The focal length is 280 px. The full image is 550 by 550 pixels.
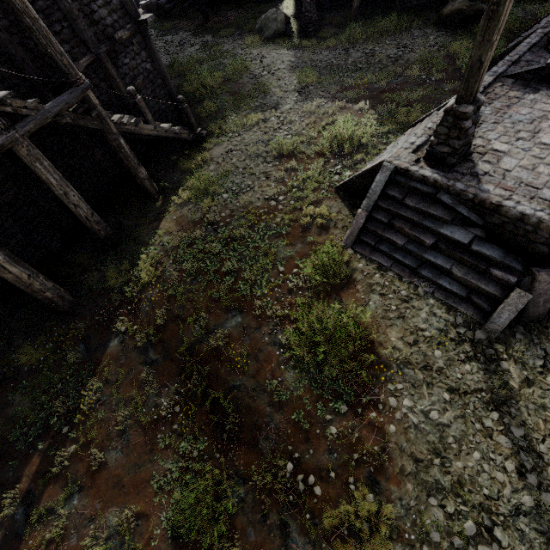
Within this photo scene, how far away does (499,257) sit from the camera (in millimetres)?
5629

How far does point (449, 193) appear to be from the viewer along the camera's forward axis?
6.02 meters

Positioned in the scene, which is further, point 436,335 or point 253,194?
point 253,194

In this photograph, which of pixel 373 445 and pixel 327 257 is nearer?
pixel 373 445

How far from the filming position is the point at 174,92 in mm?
12680

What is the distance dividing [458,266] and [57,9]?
13481mm

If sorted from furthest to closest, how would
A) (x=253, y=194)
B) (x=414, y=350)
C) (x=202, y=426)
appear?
(x=253, y=194)
(x=202, y=426)
(x=414, y=350)

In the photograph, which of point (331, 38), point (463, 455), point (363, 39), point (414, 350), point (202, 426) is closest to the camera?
point (463, 455)

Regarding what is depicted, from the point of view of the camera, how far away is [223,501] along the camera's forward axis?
527 cm

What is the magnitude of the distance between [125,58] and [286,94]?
6.74 meters

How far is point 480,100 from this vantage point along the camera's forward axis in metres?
5.44

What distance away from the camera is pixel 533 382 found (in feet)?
16.6

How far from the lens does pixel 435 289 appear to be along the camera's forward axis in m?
6.34

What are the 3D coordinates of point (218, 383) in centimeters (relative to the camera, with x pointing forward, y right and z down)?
(636, -130, 251)

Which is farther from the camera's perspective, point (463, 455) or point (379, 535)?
point (463, 455)

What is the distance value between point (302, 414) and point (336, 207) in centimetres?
580

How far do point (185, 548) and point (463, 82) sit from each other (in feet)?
33.5

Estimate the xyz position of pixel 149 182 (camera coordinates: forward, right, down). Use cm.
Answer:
(988, -452, -332)

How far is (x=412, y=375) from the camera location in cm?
548

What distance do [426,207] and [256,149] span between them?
7127 millimetres

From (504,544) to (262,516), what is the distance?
376 cm

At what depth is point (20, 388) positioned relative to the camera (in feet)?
23.2

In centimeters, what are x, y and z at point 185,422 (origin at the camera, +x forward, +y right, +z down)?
(635, -207, 340)
